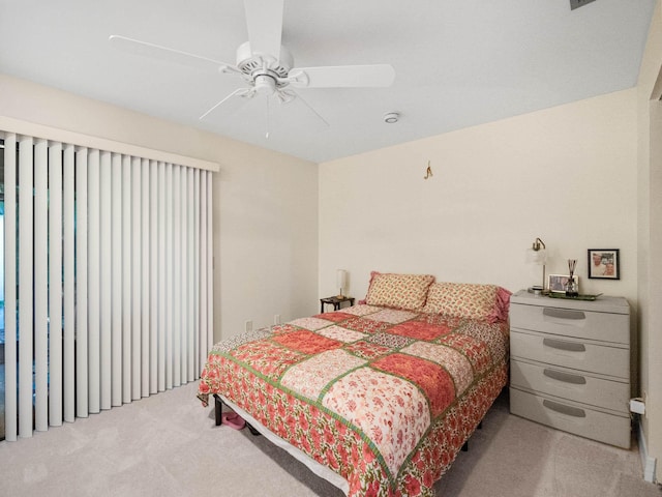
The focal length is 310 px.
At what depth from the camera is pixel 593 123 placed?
8.01 ft

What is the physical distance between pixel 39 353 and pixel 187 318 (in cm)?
106

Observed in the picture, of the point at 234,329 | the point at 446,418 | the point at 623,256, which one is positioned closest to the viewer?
the point at 446,418

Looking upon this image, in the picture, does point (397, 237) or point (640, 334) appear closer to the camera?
point (640, 334)

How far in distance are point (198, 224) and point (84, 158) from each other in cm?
99

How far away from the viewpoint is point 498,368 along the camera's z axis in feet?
7.41

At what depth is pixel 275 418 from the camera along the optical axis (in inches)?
64.8

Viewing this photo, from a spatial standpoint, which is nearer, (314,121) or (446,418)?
(446,418)

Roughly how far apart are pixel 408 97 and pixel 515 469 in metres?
2.57

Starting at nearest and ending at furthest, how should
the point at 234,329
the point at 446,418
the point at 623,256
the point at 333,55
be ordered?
the point at 446,418 → the point at 333,55 → the point at 623,256 → the point at 234,329

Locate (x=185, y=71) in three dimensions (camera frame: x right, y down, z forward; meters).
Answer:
(-0.96, -1.17, 2.06)

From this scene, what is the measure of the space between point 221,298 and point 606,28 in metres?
3.53

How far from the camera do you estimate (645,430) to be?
72.9 inches

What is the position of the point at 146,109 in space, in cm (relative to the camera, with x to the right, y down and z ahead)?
(-155, -117, 262)

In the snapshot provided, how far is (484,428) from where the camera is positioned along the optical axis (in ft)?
7.29

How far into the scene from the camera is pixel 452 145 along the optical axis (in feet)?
10.4

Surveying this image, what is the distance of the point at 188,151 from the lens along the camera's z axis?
3.00m

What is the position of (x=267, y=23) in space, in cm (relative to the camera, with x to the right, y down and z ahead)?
(-26, -91, 126)

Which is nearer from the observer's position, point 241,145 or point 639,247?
point 639,247

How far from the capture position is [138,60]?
1.95 meters

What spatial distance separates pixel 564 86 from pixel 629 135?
0.62m

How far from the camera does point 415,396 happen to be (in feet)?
4.73

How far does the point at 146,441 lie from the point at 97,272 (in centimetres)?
129
